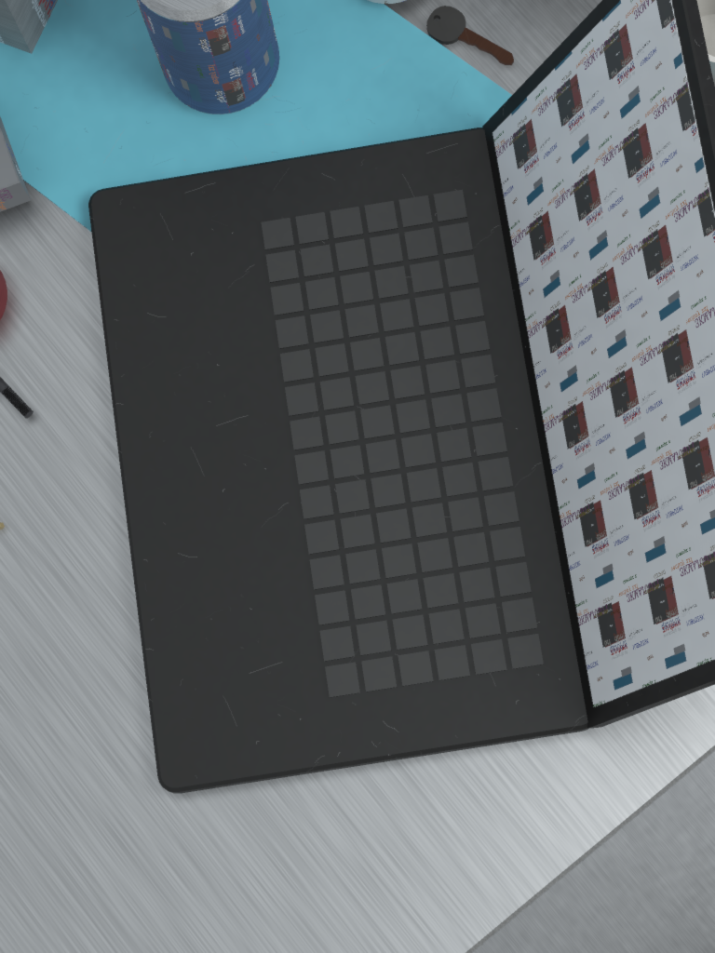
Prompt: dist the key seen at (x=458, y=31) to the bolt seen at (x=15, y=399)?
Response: 321mm.

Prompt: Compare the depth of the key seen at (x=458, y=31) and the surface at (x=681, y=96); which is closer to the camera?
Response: The surface at (x=681, y=96).

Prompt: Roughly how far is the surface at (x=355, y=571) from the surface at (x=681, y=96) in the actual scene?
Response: 299mm.

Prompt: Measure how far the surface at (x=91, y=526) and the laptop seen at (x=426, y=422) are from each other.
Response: 188mm.

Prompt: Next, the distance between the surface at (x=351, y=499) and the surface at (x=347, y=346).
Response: 84mm.

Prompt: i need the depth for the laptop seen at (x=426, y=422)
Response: 1082mm.

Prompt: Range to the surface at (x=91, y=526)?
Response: 1095mm.

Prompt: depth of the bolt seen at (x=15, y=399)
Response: 1108mm.

